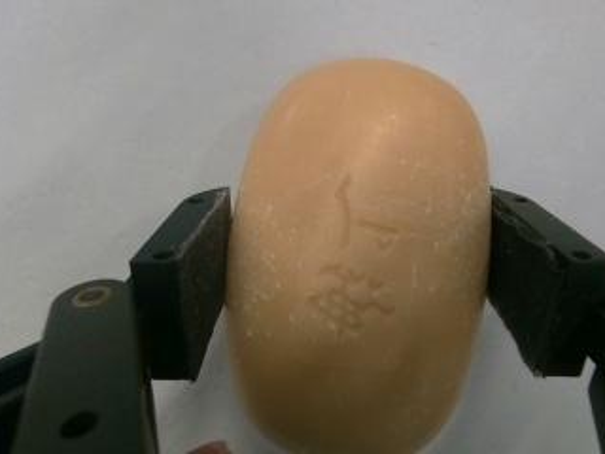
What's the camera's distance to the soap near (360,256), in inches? Approximately 3.1 in.
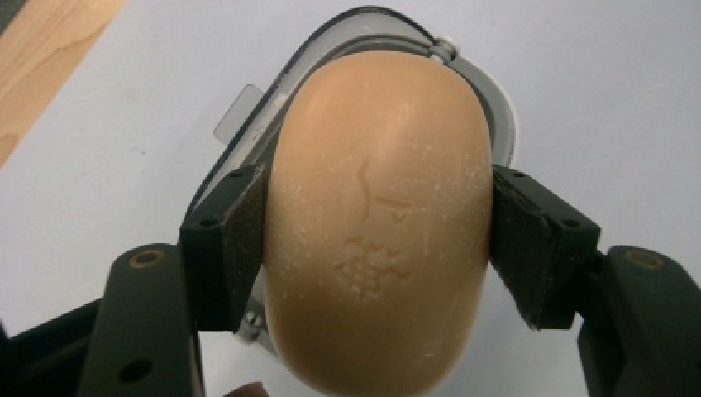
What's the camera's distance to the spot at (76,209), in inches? Approximately 7.1 in.
